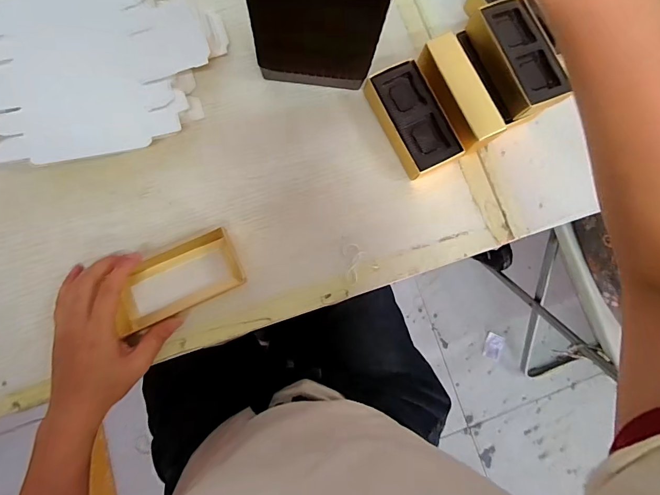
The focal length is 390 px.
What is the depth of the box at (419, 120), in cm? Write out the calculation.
Edges: (386, 69), (439, 166)
Real span ≈ 11.6 cm
Apparent span = √((439 − 386)² + (166 − 69)²) = 111 px
Distance from the camera = focal length × real span ÷ apparent span = 390 × 11.6 ÷ 111 = 40.8 cm
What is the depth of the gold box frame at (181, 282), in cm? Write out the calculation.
Edges: (117, 320), (240, 263)
Real span ≈ 12.8 cm
Apparent span = √((240 − 117)² + (320 − 263)²) = 136 px
Distance from the camera = focal length × real span ÷ apparent span = 390 × 12.8 ÷ 136 = 36.7 cm
